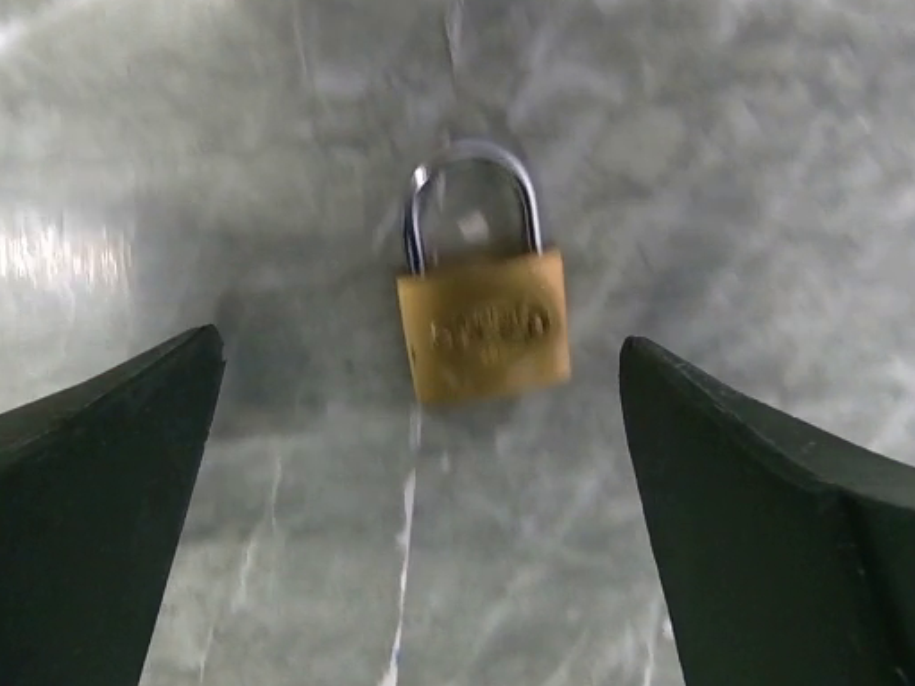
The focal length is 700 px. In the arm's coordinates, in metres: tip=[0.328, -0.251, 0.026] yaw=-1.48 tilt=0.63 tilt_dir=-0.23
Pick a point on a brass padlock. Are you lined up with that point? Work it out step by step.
Brass padlock: at (482, 321)
Going straight down, the gripper lands at: (417, 342)
Offset right in the picture ≈ 0.014 m
Offset up in the picture ≈ 0.004 m
Picture right, in the arm's axes = (cos(yaw), sin(yaw)) = (cos(-1.48), sin(-1.48)) = (0.091, -0.996)
Picture up, in the arm's axes = (-sin(yaw), cos(yaw)) = (0.996, 0.091)
Move = offset right × picture right + offset up × picture up = 0.014 × (0.091, -0.996) + 0.004 × (0.996, 0.091) = (0.005, -0.014) m
Target = tip + move = (0.328, -0.251) + (0.005, -0.014) = (0.333, -0.265) m
Length of the move = √(0.005² + (-0.014)²) = 0.015 m
Lined up (within 0.02 m)? 0.015 < 0.02, so yes
